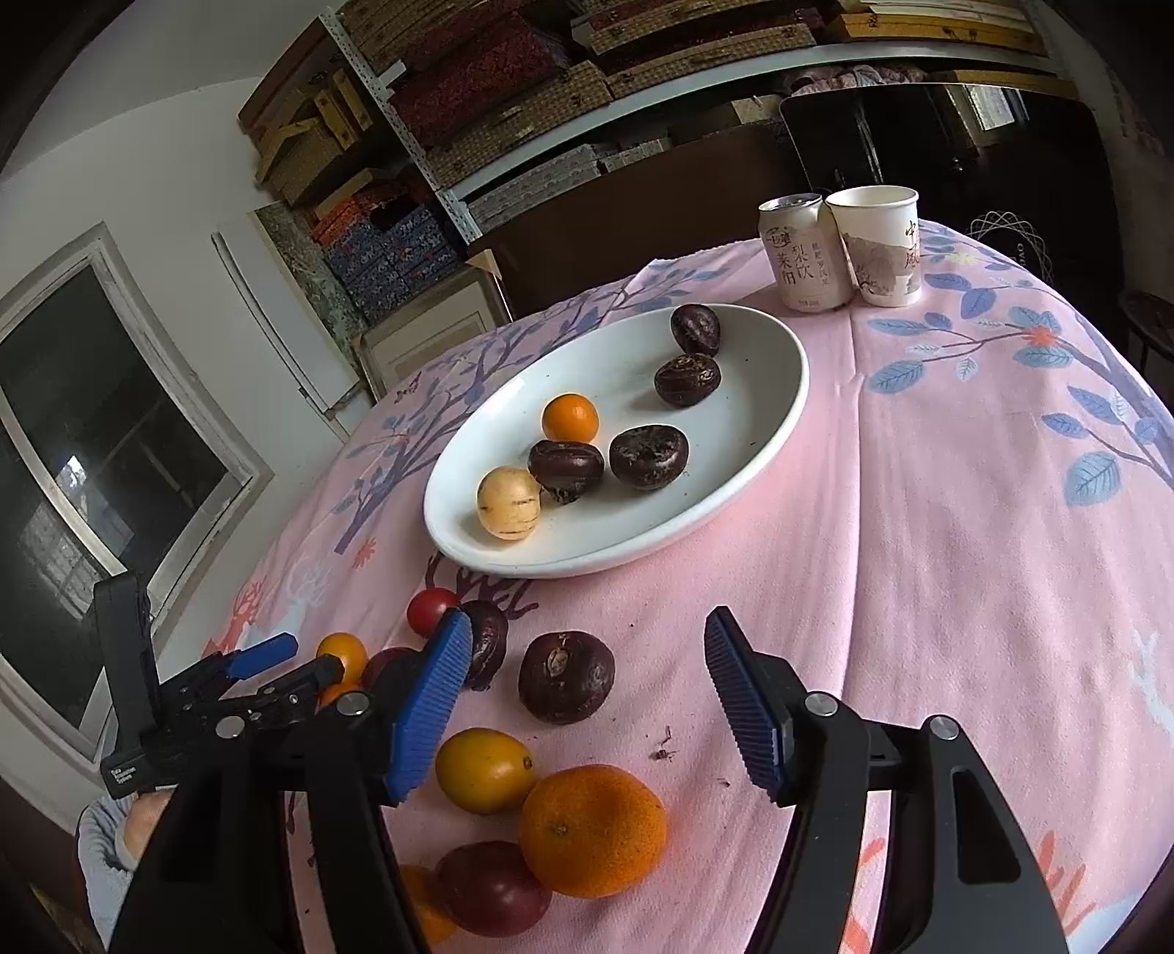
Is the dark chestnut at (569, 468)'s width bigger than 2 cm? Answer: Yes.
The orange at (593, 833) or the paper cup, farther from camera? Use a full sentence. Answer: From the camera's viewpoint, the farther of the orange at (593, 833) and the paper cup is the paper cup.
